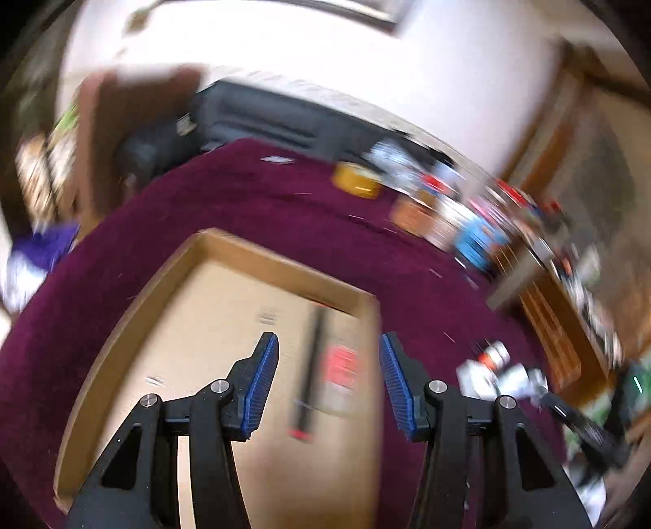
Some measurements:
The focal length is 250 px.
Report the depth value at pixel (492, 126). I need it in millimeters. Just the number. 1302
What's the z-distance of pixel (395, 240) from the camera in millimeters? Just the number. 474
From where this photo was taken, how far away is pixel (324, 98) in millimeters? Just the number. 1328
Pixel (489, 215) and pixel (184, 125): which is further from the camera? pixel (184, 125)
